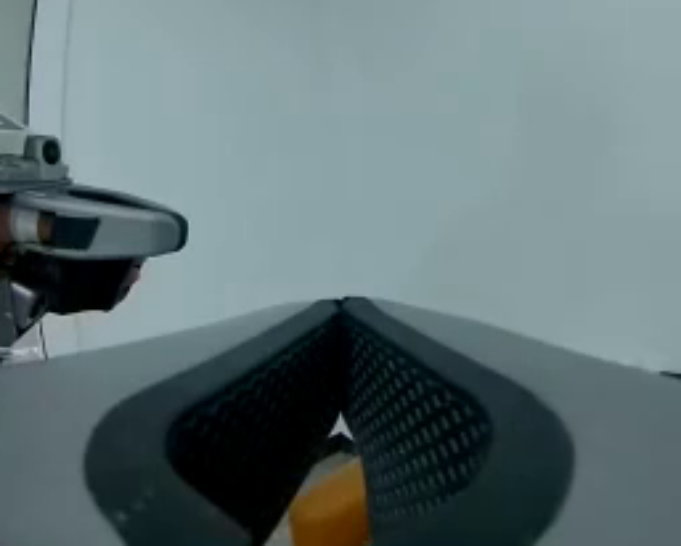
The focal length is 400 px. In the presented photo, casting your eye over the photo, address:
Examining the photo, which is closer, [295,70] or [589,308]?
[589,308]

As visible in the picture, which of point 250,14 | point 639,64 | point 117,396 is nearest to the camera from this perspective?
point 117,396

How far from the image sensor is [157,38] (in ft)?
3.49

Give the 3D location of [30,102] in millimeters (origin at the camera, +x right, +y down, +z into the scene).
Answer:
(-908, -411, 922)

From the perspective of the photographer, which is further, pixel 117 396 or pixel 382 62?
pixel 382 62

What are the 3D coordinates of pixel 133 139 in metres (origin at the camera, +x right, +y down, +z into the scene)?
(-0.640, -0.368, 1.107)

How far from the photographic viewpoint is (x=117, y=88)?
1043 mm

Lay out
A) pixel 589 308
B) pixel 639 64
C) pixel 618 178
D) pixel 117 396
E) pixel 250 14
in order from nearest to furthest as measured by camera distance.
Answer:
pixel 117 396
pixel 639 64
pixel 618 178
pixel 589 308
pixel 250 14

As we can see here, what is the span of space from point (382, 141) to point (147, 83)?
0.82 meters

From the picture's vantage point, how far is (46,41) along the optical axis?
0.89 meters

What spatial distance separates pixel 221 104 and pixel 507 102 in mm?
915

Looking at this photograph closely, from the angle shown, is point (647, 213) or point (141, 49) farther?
point (141, 49)

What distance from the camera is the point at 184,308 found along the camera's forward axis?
50.97 inches

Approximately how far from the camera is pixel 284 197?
1.42m

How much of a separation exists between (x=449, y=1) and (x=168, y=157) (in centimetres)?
102.2

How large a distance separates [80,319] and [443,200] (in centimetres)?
114.0

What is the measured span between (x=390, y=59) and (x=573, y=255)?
860 millimetres

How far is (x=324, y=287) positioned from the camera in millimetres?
1575

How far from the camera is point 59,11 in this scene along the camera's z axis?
88.4 centimetres

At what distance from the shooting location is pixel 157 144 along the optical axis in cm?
114.9

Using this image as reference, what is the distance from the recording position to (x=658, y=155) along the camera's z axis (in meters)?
0.72

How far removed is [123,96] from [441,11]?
3.418ft

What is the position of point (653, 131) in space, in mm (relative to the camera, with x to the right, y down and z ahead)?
(696, -256, 711)
